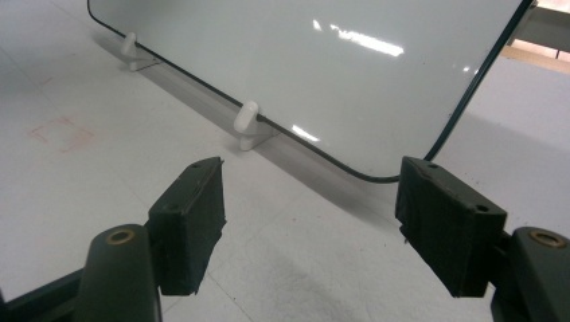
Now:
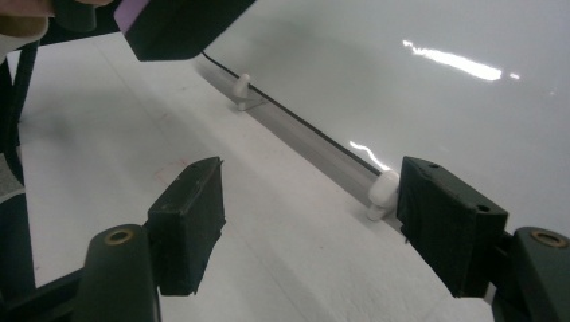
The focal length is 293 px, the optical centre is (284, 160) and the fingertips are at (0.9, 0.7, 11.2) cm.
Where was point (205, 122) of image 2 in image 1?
[93, 83]
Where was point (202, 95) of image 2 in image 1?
[92, 59]
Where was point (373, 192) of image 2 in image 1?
[236, 122]
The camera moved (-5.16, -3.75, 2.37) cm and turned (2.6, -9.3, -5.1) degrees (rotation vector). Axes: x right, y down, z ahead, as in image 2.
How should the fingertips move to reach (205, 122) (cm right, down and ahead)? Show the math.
Match in image 1: (93, 83)
Lens distortion: small
With the camera's turn undone = (93, 83) rotated by (-2.6, 9.3, 5.1) degrees = (162, 90)
Disparity in x = 162 - 205 = -43 px
Pixels from centre = 162 - 284 = -122 px
Depth = (focal length * move right - pixels from centre * move ahead) / disparity = (293 * (-5.16) - (-122) * 2.37) / (-43) = (-1511.88 - (-289.14)) / (-43) = -1222.74 / (-43) = 28.4 cm
Right of the camera = (x - centre x) * depth / focal length = (205 - 284) * 28.4 / 293 = -7.7 cm
Down from the camera = (y - centre y) * depth / focal length = (122 - 160) * 28.4 / 293 = -3.7 cm
From the fingertips = (right, down, depth) - fingertips = (-7.7, -3.7, 28.4) - (0.9, 0.7, 11.2) = (-8.6, -4.4, 17.2) cm
Is that point where the fingertips would close? no
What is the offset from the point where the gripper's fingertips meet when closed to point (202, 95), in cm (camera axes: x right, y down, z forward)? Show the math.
Match in image 1: (92, 59)
Lens distortion: small
With the camera's turn undone = (92, 59) rotated by (-2.6, 9.3, 5.1) degrees = (164, 68)
Disparity in x = 164 - 202 = -38 px
Pixels from centre = 164 - 284 = -120 px
Depth = (focal length * move right - pixels from centre * move ahead) / disparity = (293 * (-5.16) - (-120) * 2.37) / (-38) = (-1511.88 - (-284.4)) / (-38) = -1227.48 / (-38) = 32.3 cm
Right of the camera = (x - centre x) * depth / focal length = (202 - 284) * 32.3 / 293 = -9.0 cm
Down from the camera = (y - centre y) * depth / focal length = (95 - 160) * 32.3 / 293 = -7.2 cm
From the fingertips = (right, down, depth) - fingertips = (-9.0, -7.2, 32.3) - (0.9, 0.7, 11.2) = (-9.9, -7.9, 21.1) cm
Is that point where the fingertips would close? no
